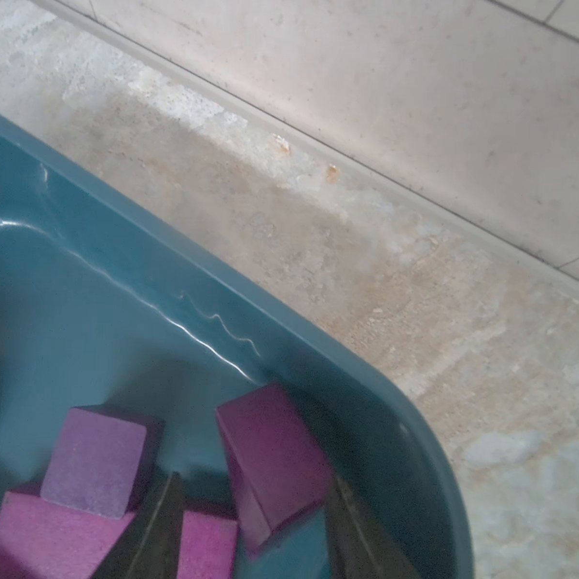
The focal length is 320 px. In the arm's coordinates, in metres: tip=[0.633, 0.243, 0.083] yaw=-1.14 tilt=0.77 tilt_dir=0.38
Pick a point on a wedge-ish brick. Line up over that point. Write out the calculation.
Wedge-ish brick: pixel (269, 442)
Where the gripper would land: (254, 477)
Offset right in the picture ≈ 0.006 m
Offset up in the picture ≈ 0.010 m
Picture right, in the arm's axes = (cos(yaw), sin(yaw)) = (cos(-1.14), sin(-1.14)) = (0.418, -0.909)
Picture up, in the arm's axes = (-sin(yaw), cos(yaw)) = (0.909, 0.418)
Move = offset right * picture right + offset up * picture up = 0.006 * (0.418, -0.909) + 0.010 * (0.909, 0.418) = (0.012, -0.001) m
Goal = tip + move = (0.633, 0.243) + (0.012, -0.001) = (0.645, 0.242) m
Length of the move = sqrt(0.012^2 + (-0.001)^2) = 0.012 m
Already lined up (within 0.02 m)? 0.012 < 0.02, so yes
